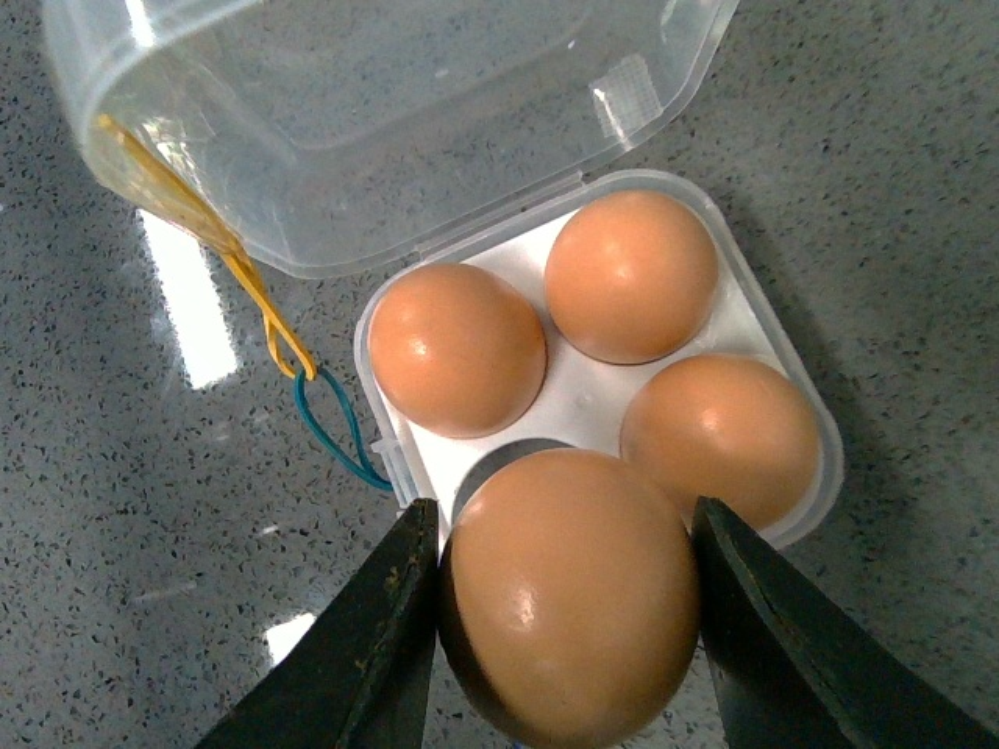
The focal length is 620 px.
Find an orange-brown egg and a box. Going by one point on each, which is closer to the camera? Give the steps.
Orange-brown egg: at (570, 592), depth ≈ 8.0 cm
Box: at (593, 398), depth ≈ 15.1 cm
Compare the depths: 8.0 < 15.1
Closer to the camera: orange-brown egg
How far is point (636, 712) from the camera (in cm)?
7.9
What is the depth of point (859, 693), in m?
0.06
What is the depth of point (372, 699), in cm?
6.8
